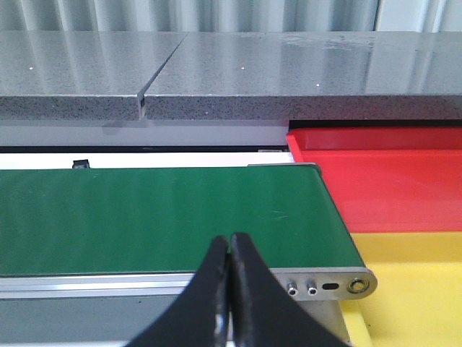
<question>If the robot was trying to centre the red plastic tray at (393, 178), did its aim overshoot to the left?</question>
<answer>yes</answer>
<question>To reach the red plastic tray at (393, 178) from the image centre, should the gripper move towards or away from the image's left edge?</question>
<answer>away from</answer>
